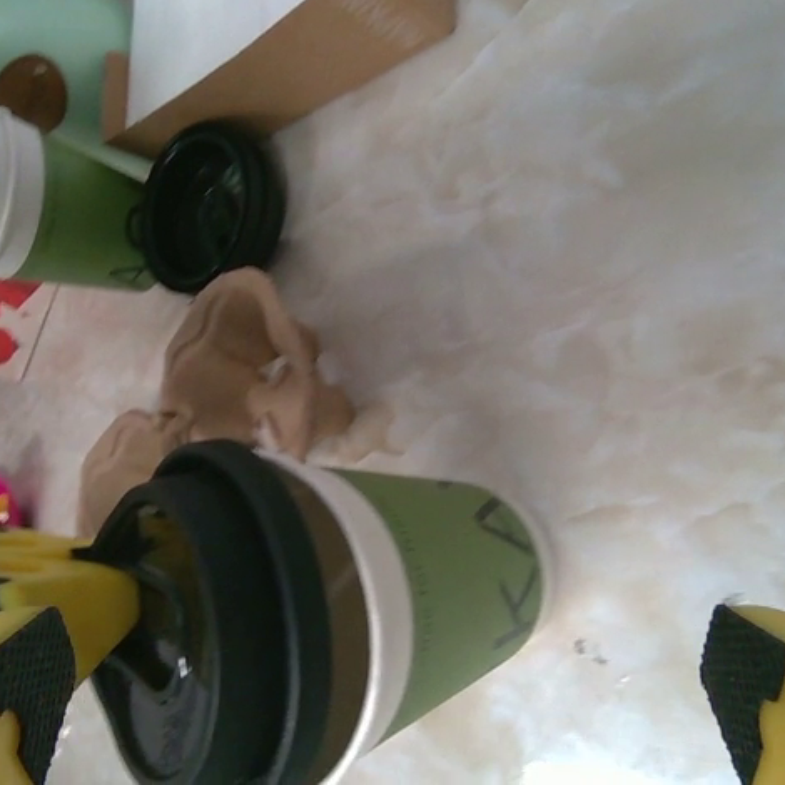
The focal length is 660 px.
> In the photo, does the cup at 435,585 appear to the left of the hand? Write 1 for yes and 0 for no.
0
> Given the gripper's current pointing direction, how far ahead of the fingertips is the cup at 435,585?
2.3 inches.
